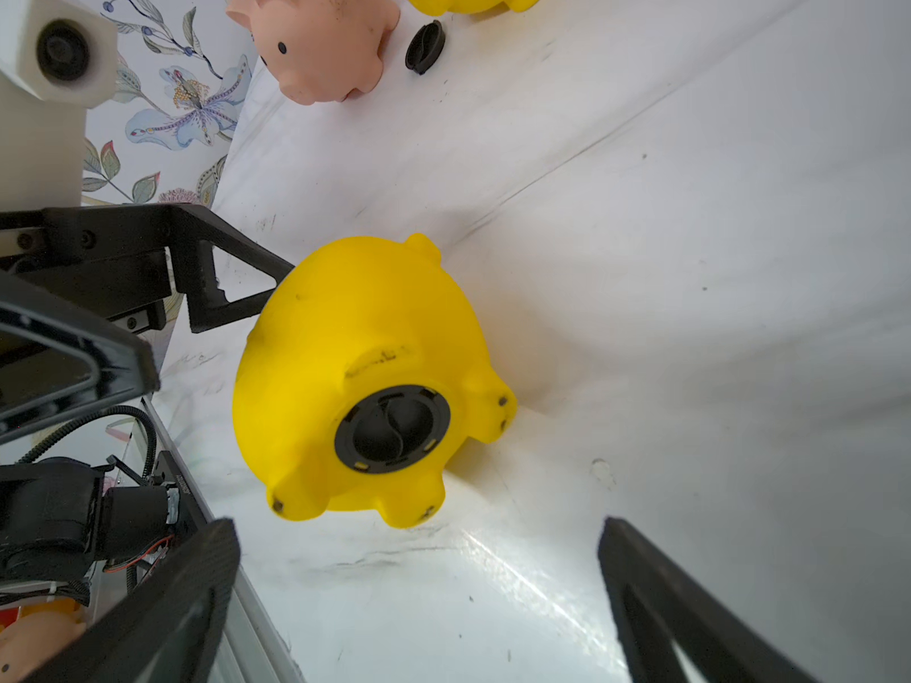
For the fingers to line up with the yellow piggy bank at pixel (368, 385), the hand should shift 16 millimeters left.
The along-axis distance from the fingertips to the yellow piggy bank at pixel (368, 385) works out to 39 millimeters.
